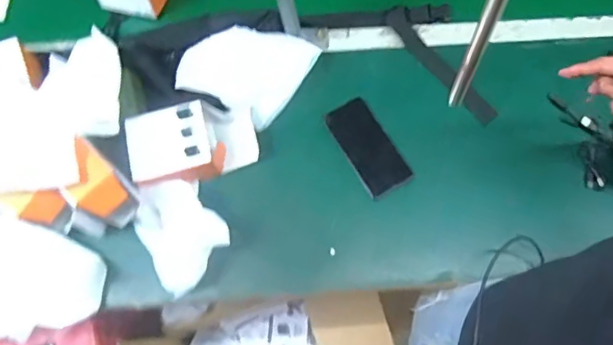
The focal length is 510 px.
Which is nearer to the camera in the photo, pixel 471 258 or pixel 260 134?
pixel 471 258

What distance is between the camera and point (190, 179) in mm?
775

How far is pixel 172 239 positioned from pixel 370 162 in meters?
0.30

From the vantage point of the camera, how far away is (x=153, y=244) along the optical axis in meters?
0.74

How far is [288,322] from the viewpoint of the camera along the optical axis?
53.25 inches

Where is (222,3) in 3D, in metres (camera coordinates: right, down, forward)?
(-0.198, -0.411, 1.254)

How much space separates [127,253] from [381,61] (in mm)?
488

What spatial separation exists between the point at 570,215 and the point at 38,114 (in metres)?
0.78

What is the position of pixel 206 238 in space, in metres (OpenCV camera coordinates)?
(-0.131, 0.088, 0.721)

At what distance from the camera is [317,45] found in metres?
0.85

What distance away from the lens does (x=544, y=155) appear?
0.76 m

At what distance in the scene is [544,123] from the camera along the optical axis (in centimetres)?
76.9

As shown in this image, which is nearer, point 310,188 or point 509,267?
point 509,267

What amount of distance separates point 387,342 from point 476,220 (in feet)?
1.80

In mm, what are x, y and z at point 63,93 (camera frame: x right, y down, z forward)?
(-339, -114, 769)

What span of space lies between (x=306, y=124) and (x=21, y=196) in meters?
0.39

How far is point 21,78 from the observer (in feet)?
2.58

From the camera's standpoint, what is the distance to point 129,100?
0.77 m

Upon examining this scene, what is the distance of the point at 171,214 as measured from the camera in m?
0.73

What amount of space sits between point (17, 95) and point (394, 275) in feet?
1.93

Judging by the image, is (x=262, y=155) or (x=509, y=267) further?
(x=262, y=155)
